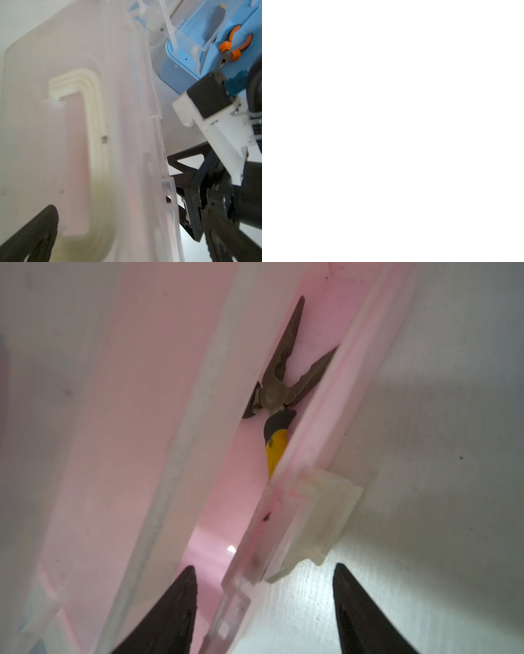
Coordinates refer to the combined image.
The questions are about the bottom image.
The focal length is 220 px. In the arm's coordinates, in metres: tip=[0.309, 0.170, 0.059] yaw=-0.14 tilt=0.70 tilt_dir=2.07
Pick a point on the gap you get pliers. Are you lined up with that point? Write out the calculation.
Gap you get pliers: pixel (280, 398)
Where the gripper would land if lowered straight down: (257, 580)
Error right in the image ≈ -0.004 m
Error up in the image ≈ 0.088 m
Image right, in the arm's axes = (cos(yaw), sin(yaw)) = (cos(-0.14), sin(-0.14)) = (0.990, -0.140)
Image up, in the arm's axes = (-sin(yaw), cos(yaw)) = (0.140, 0.990)
Move = error right * image right + error up * image up = -0.004 * (0.990, -0.140) + 0.088 * (0.140, 0.990) = (0.008, 0.088) m
Goal = tip + move = (0.309, 0.170) + (0.008, 0.088) = (0.317, 0.258) m
Distance to move = sqrt(0.008^2 + 0.088^2) = 0.088 m
Lined up (within 0.02 m)? 0.088 >= 0.02, so no
